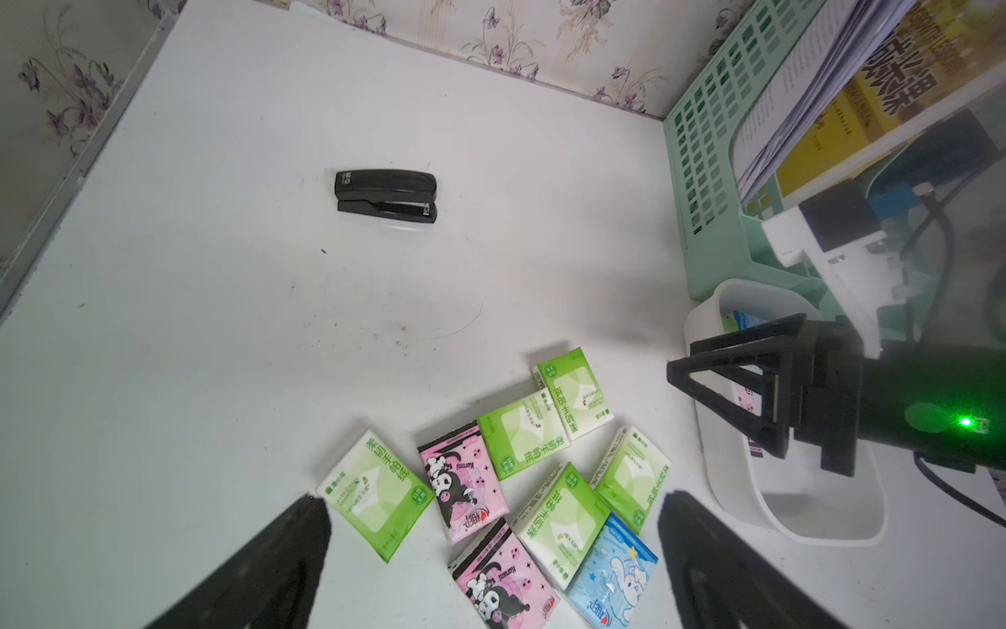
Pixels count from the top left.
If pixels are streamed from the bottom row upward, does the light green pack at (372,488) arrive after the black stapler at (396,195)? no
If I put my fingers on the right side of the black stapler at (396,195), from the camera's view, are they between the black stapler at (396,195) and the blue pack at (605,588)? yes
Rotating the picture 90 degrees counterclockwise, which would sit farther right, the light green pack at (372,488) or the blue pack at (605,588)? the blue pack
